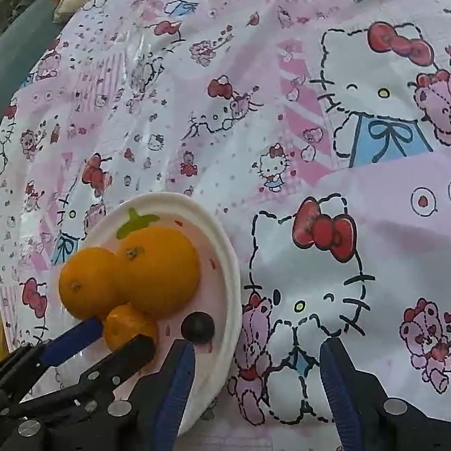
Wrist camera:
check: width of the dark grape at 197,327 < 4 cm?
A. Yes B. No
A. Yes
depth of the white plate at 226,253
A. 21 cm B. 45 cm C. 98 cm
A. 21 cm
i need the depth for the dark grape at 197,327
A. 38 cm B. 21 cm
B. 21 cm
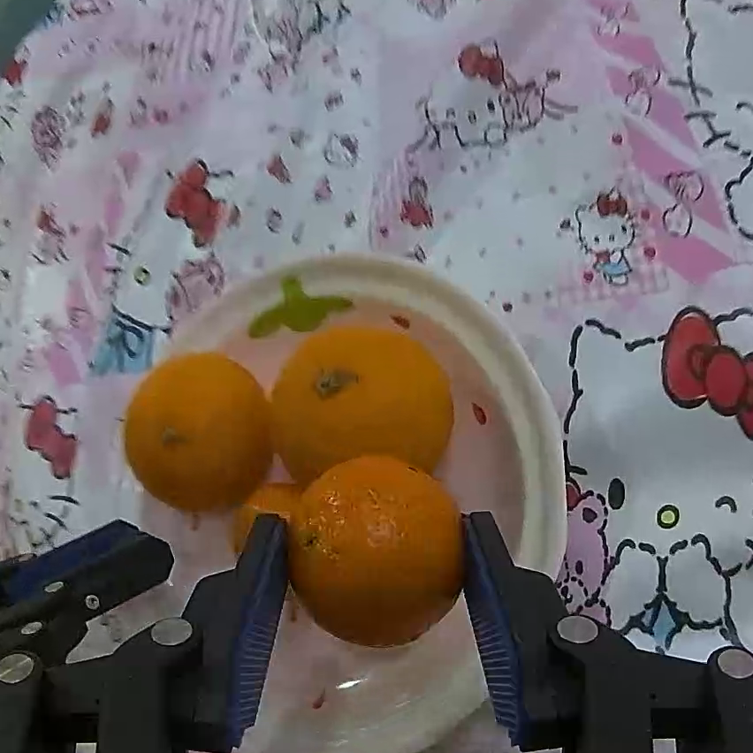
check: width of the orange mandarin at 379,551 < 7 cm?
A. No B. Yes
B. Yes
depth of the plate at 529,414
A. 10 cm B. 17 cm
B. 17 cm
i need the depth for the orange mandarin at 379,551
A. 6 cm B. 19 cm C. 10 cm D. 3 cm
C. 10 cm
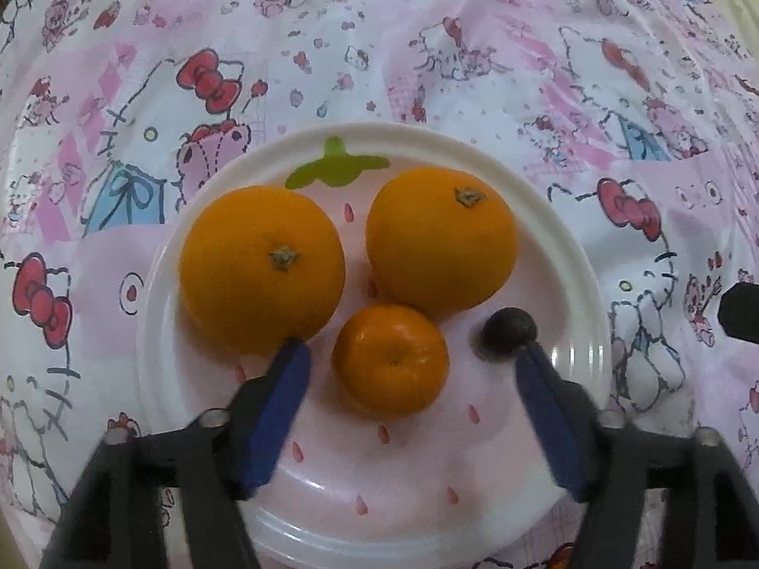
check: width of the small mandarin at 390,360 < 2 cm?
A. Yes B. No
B. No
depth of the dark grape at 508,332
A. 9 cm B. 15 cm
B. 15 cm
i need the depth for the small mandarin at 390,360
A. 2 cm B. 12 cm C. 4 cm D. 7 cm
B. 12 cm
